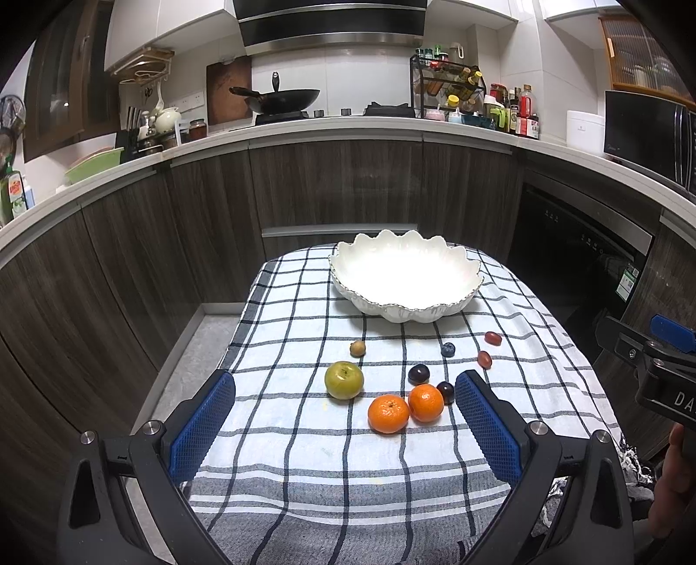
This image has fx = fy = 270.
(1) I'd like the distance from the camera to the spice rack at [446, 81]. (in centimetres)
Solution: 87.1 centimetres.
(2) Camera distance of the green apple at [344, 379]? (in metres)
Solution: 0.297 metres.
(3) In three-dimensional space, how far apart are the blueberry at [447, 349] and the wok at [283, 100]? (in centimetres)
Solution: 103.7 centimetres.
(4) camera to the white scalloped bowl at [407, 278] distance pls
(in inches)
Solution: 21.3 inches.
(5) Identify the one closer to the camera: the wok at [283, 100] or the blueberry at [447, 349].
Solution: The blueberry.
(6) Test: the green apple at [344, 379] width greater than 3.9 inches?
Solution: No.
